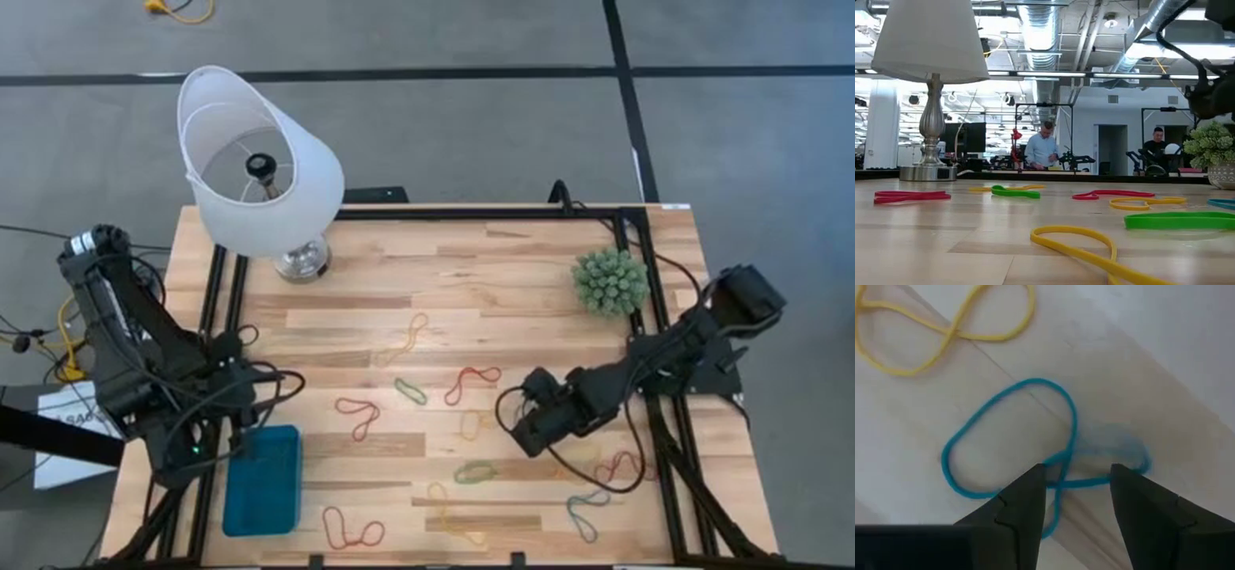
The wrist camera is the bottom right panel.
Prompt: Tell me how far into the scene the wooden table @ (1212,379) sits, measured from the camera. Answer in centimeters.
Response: 10.0 centimeters

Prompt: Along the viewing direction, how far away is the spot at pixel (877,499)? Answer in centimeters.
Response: 12.4 centimeters

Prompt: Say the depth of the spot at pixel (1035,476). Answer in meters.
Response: 0.090 meters

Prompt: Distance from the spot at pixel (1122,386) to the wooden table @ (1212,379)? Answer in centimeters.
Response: 3.6 centimeters

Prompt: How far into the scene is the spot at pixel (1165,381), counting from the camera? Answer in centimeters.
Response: 10.2 centimeters

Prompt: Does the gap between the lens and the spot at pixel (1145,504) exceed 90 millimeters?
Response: No

